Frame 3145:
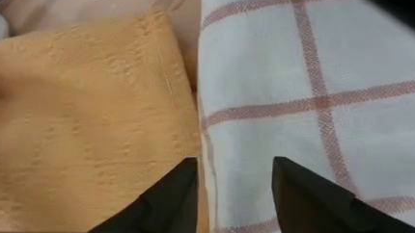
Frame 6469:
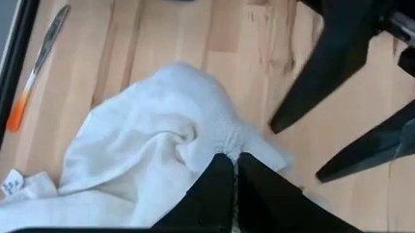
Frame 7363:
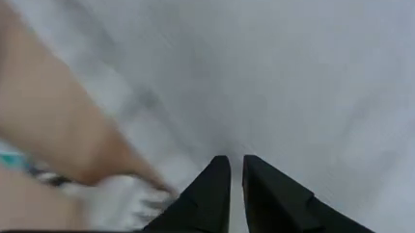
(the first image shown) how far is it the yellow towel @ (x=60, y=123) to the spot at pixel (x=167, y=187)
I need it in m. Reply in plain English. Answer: Going straight from the yellow towel @ (x=60, y=123) to the spot at pixel (x=167, y=187) covers 0.177 meters.
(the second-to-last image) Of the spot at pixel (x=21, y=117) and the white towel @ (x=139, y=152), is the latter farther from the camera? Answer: no
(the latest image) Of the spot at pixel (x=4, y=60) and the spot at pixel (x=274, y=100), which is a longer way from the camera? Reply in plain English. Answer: Seen from the camera, of the spot at pixel (x=4, y=60) and the spot at pixel (x=274, y=100) the further one is the spot at pixel (x=274, y=100).
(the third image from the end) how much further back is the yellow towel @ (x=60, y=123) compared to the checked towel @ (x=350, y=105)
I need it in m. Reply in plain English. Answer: Depth-wise, the yellow towel @ (x=60, y=123) exceeds the checked towel @ (x=350, y=105) by 0.070 meters.
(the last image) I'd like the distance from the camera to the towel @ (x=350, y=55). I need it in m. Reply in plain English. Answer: Along the camera's viewing axis, the towel @ (x=350, y=55) is 0.138 meters out.
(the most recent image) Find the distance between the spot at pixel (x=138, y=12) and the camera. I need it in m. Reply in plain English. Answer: The distance between the lens and the spot at pixel (x=138, y=12) is 0.112 meters.
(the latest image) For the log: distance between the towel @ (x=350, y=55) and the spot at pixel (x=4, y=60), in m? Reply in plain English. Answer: The towel @ (x=350, y=55) and the spot at pixel (x=4, y=60) sit about 0.136 meters from each other.
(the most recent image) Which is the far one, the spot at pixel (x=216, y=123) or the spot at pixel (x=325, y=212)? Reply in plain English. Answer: Of the two, the spot at pixel (x=216, y=123) and the spot at pixel (x=325, y=212), the farther is the spot at pixel (x=216, y=123).
